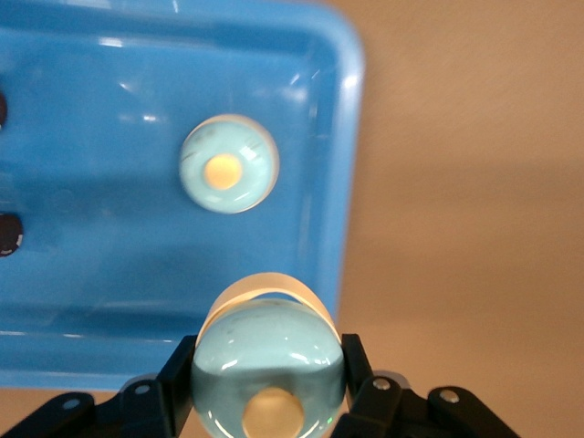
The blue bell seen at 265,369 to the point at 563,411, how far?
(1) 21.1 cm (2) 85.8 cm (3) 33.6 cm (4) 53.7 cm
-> 3
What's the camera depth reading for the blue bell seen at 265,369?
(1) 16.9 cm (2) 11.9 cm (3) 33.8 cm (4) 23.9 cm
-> 2
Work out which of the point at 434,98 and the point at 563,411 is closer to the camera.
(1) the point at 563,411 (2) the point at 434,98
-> 2
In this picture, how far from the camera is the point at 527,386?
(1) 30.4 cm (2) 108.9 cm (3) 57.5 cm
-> 1
